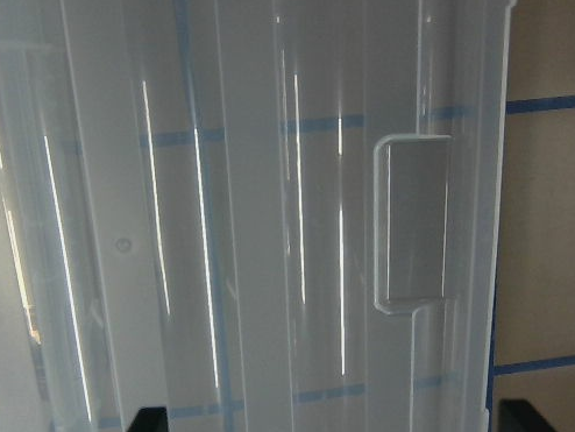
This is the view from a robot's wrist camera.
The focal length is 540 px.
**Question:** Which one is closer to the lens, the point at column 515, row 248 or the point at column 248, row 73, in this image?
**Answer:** the point at column 248, row 73

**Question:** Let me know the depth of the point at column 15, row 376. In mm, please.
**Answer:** approximately 445 mm

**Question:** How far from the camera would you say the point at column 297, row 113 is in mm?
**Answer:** approximately 418 mm

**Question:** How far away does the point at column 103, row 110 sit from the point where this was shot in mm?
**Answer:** approximately 401 mm

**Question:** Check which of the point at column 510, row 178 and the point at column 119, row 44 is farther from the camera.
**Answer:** the point at column 510, row 178

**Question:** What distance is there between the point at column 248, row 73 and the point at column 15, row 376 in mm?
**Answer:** approximately 310 mm

